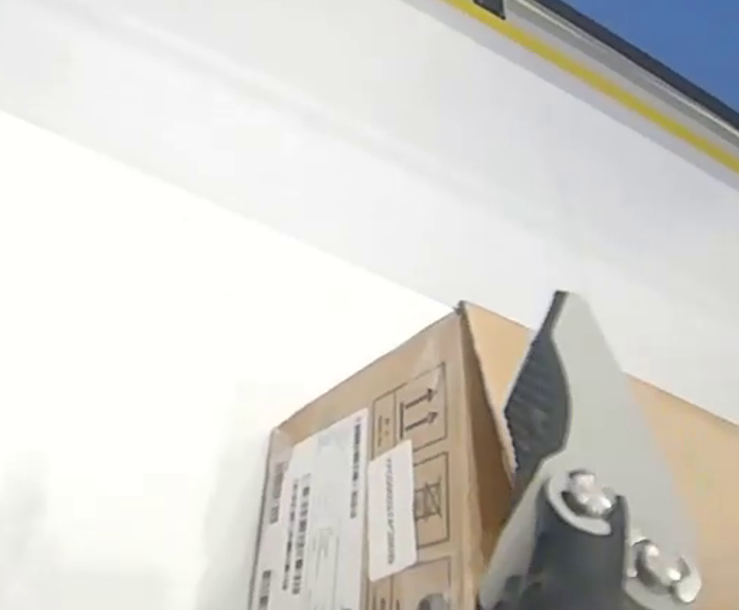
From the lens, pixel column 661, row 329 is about 2.02 meters away.
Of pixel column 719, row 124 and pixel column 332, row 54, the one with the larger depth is pixel column 719, row 124.
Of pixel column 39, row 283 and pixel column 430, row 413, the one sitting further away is pixel column 39, row 283.
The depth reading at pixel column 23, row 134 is 0.39 meters.
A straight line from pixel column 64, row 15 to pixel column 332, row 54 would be 0.71 meters long.
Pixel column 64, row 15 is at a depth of 1.29 meters.
